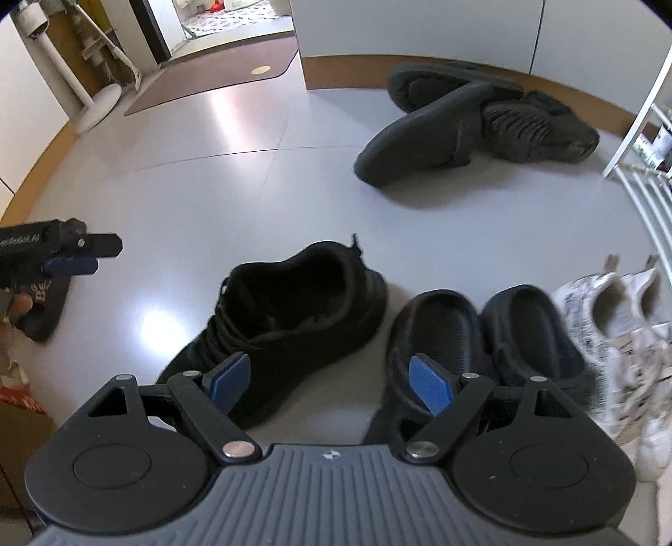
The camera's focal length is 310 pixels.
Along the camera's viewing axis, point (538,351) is 27.3 cm out.
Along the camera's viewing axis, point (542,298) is 29.0 cm out.
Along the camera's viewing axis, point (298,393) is 33.5 cm out.
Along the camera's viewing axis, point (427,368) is 11.2 cm out.
